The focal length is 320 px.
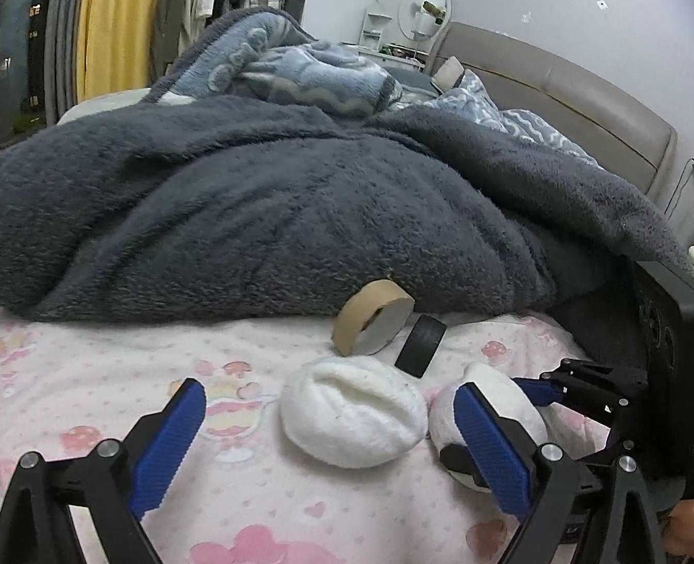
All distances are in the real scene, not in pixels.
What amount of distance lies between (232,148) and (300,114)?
179 mm

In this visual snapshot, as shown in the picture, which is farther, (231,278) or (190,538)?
(231,278)

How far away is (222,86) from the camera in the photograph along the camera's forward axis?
37.2cm

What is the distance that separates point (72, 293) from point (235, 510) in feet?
0.502

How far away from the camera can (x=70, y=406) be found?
0.112m

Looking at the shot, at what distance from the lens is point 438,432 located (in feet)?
0.504

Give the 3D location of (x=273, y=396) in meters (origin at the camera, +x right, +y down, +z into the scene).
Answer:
(-0.039, 0.061, 0.160)

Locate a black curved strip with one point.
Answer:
(421,348)

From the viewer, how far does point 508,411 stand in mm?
144

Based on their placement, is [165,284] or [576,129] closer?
[165,284]

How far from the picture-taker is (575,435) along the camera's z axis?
17.9 cm

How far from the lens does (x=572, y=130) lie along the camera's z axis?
116.7cm

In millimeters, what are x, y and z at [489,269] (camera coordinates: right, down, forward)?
(113, -11, 234)

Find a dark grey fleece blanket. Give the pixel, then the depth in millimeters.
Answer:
(253, 201), 185 millimeters

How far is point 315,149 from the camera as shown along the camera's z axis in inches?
9.39

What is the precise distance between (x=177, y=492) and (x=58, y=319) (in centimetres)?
13.7

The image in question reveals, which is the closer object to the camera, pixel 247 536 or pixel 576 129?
pixel 247 536

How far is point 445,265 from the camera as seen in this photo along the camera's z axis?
213 mm

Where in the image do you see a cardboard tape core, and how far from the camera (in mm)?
(372, 317), 182 mm

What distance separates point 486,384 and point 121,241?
0.221 m
